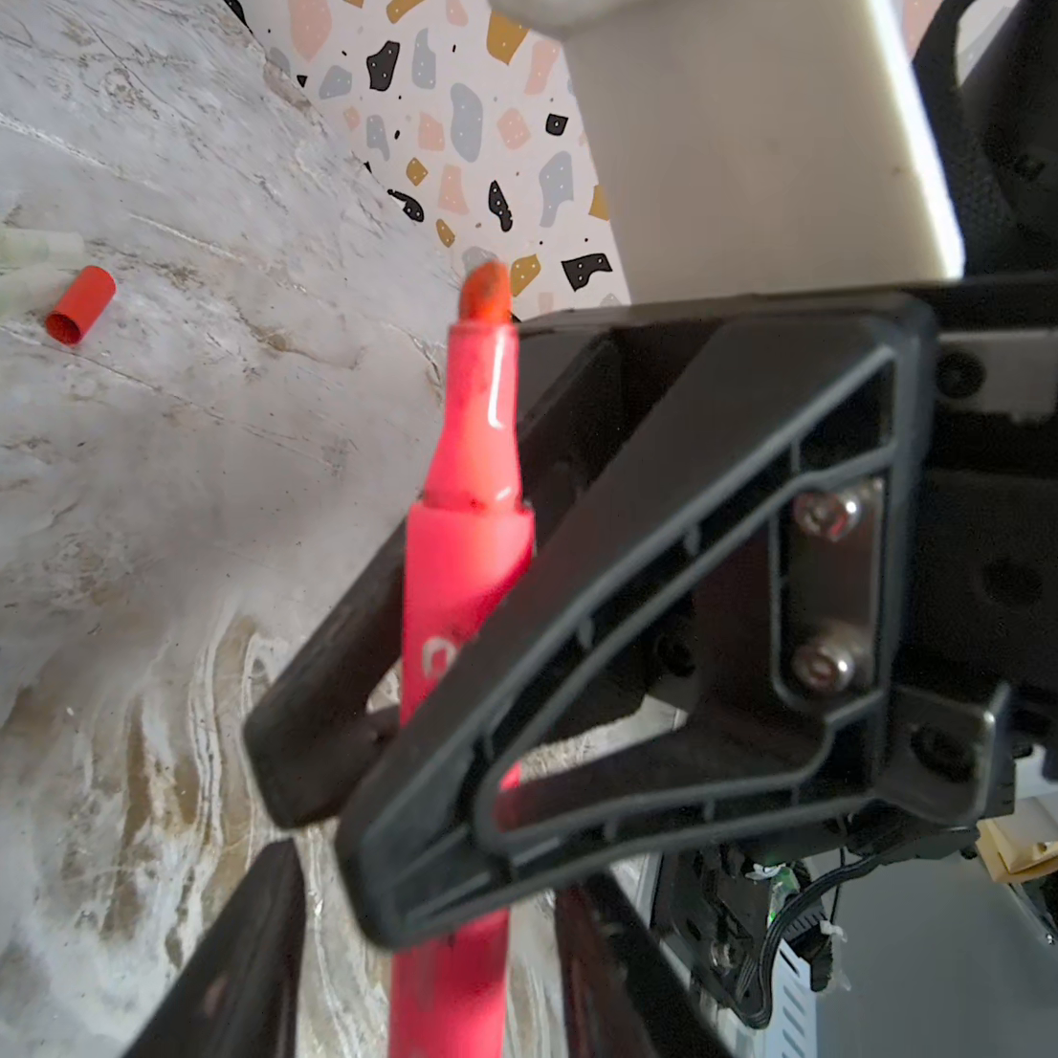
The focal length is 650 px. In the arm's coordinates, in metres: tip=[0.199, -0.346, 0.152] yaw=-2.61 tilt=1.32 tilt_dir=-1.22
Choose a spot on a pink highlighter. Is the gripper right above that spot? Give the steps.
Pink highlighter: pixel (468, 521)
Going straight down, the gripper lands at: (430, 887)
Gap right in the image ≈ -0.023 m (measured in the arm's xy plane; from this camera angle, the point appears right of the landing spot)
Gap up in the image ≈ 0.024 m
Image right, in the arm's axes = (cos(yaw), sin(yaw)) = (cos(-2.61), sin(-2.61)) = (-0.862, -0.507)
Image up, in the arm's axes = (-sin(yaw), cos(yaw)) = (0.507, -0.862)
Move = gap right × image right + gap up × image up = -0.023 × (-0.862, -0.507) + 0.024 × (0.507, -0.862) = (0.032, -0.009) m
Target = tip + move = (0.199, -0.346) + (0.032, -0.009) = (0.231, -0.355) m
Distance to move = √(0.032² + (-0.009)²) = 0.033 m
Lined up (within 0.02 m)? 0.033 ≥ 0.02, so no
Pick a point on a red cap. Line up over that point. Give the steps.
Red cap: pixel (92, 290)
Going straight down, the gripper lands at: (430, 887)
Gap right in the image ≈ -0.103 m
Gap up in the image ≈ 0.241 m
Image right, in the arm's axes = (cos(yaw), sin(yaw)) = (cos(-2.61), sin(-2.61)) = (-0.862, -0.507)
Image up, in the arm's axes = (-sin(yaw), cos(yaw)) = (0.507, -0.862)
Move = gap right × image right + gap up × image up = -0.103 × (-0.862, -0.507) + 0.241 × (0.507, -0.862) = (0.211, -0.156) m
Target = tip + move = (0.199, -0.346) + (0.211, -0.156) = (0.410, -0.502) m
Distance to move = √(0.211² + (-0.156)²) = 0.262 m
Already lined up (within 0.02 m)? 0.262 ≥ 0.02, so no
